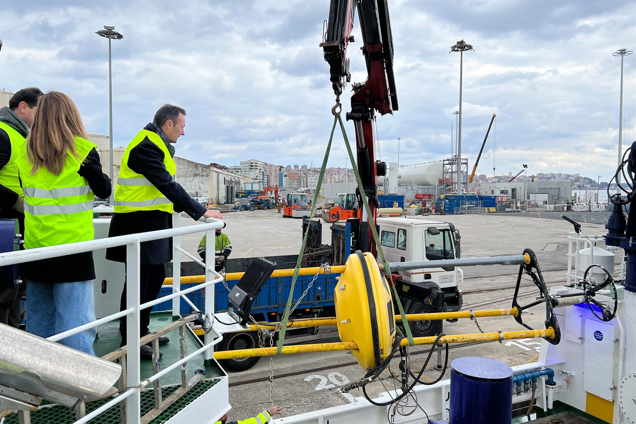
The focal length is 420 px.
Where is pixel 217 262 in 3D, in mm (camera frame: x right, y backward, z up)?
(-1895, -7965, -959)

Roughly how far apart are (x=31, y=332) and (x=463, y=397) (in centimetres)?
336

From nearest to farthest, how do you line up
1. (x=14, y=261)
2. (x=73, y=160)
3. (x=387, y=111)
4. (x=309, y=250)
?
(x=14, y=261) → (x=73, y=160) → (x=387, y=111) → (x=309, y=250)

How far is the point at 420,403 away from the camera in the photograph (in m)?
4.88

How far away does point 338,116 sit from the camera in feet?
12.6

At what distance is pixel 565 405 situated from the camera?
5410 millimetres

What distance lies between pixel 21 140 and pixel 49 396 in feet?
8.04

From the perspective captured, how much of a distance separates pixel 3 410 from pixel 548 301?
460 cm

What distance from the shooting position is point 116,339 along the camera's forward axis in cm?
344

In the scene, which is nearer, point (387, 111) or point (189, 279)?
point (189, 279)

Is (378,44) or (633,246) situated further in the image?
(378,44)

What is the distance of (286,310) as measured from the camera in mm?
3174

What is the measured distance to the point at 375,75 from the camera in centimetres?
682

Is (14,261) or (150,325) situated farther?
(150,325)

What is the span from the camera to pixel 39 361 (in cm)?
99

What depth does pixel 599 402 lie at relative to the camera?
5.02m

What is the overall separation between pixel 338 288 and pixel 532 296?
1042 centimetres

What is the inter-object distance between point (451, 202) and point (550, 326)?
4511 centimetres

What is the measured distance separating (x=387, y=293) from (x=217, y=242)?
650cm

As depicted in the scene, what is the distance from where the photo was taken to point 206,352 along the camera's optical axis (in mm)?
3018

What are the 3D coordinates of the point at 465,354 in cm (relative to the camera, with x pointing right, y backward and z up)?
(271, -778, -262)

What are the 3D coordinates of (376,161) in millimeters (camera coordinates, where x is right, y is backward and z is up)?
(1029, -7480, 900)

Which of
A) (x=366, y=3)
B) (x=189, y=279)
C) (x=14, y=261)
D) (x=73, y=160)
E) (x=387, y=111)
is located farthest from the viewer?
(x=387, y=111)
